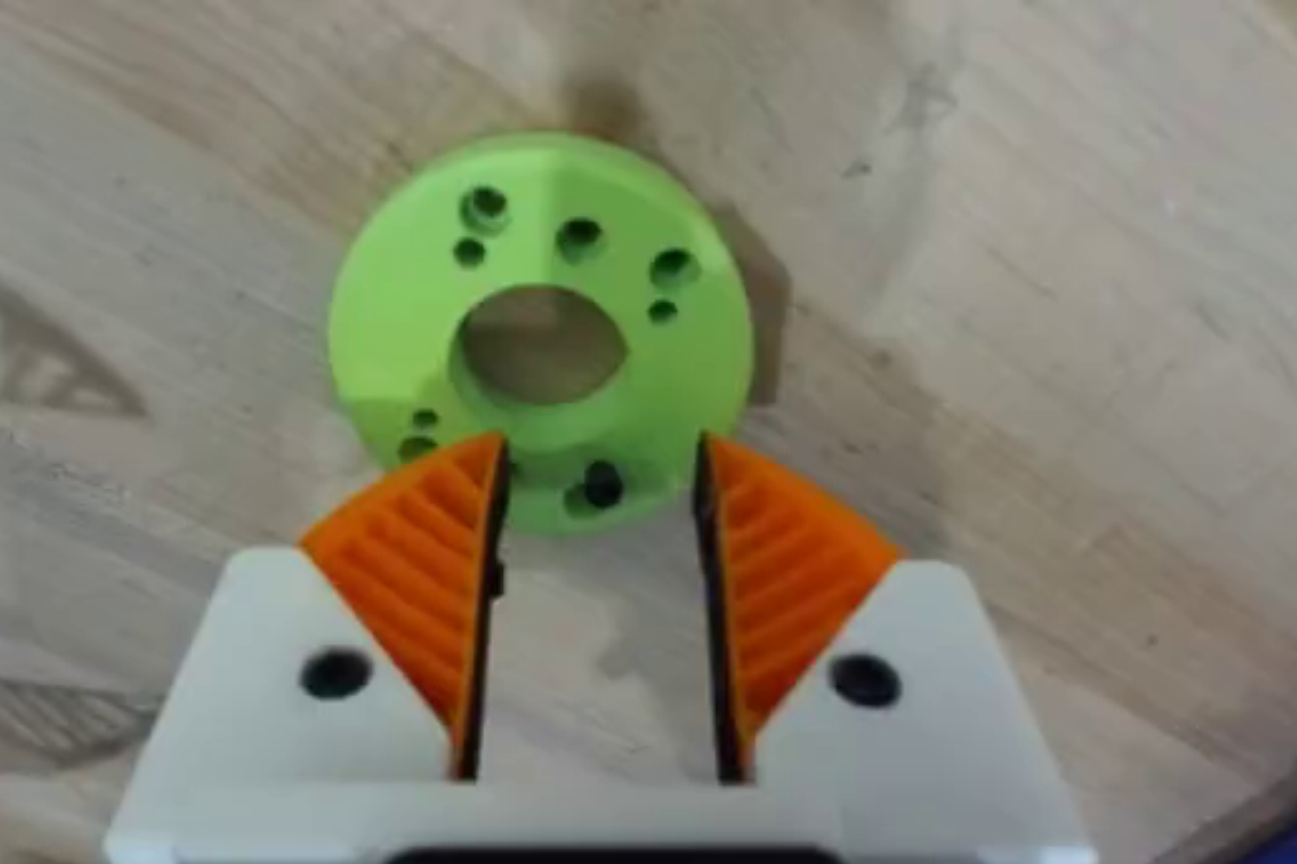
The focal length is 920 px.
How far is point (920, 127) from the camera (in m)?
0.184
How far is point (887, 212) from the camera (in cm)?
19.3
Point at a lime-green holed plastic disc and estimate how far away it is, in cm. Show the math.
Position in the image: (537, 210)
Edges: (357, 236), (734, 417)
Apparent size = √((734 − 357)² + (417 − 236)²) = 418 px
Physical size ≈ 8.9 cm
Distance = focal length × physical size ÷ apparent size = 920 × 8.9 ÷ 418 = 19.6 cm
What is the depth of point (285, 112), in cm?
18.5
